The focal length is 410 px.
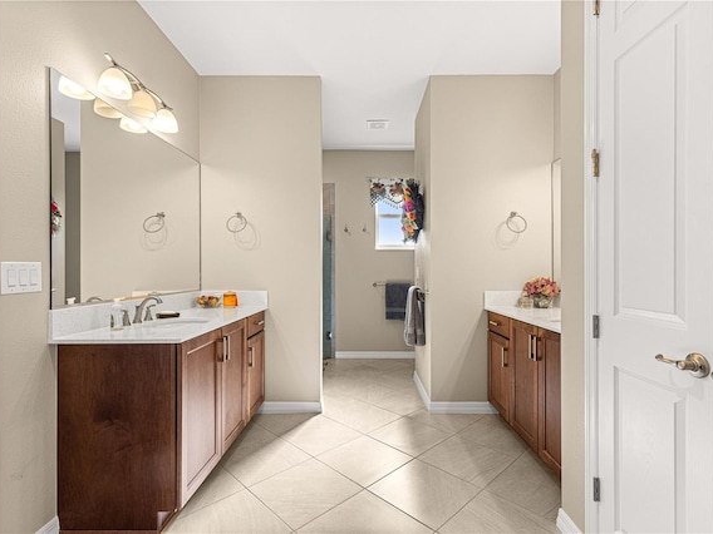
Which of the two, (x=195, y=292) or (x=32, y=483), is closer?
(x=32, y=483)

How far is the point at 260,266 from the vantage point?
3373 mm

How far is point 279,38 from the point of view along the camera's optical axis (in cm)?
284

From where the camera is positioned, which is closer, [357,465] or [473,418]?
[357,465]

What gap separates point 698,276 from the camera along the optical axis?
1056mm

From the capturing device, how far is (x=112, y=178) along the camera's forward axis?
2273 mm

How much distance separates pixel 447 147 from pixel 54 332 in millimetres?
2849

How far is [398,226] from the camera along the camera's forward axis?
545 cm

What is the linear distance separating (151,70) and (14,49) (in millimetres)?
1155

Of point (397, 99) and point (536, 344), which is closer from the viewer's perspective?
point (536, 344)

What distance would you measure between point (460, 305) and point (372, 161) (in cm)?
277

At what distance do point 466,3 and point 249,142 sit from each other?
6.16ft

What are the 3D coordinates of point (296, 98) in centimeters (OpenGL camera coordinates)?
(-49, 138, -338)

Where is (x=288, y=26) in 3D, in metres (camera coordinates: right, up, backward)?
(-0.45, 1.58, -2.72)

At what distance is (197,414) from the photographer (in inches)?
78.2

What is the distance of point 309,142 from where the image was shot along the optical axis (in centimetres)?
336

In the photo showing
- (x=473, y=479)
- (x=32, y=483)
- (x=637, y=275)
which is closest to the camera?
(x=637, y=275)

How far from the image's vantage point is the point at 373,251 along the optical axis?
541cm

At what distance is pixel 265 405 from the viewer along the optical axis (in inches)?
132

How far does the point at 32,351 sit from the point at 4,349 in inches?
5.5

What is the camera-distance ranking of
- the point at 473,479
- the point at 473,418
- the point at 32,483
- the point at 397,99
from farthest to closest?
the point at 397,99
the point at 473,418
the point at 473,479
the point at 32,483

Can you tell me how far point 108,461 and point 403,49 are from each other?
3029mm

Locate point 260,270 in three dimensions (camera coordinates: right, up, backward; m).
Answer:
(-0.78, -0.03, -3.37)
